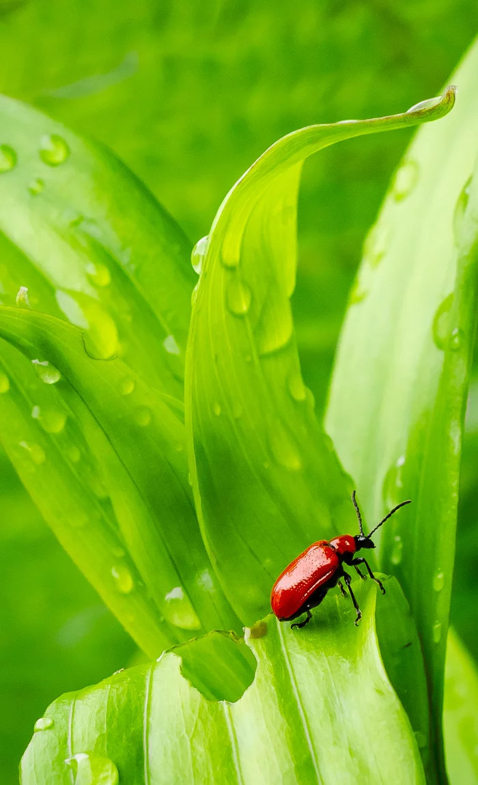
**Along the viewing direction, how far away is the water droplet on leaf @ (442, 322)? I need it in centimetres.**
5.6 cm

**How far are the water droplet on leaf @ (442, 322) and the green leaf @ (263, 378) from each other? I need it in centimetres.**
1.2 cm

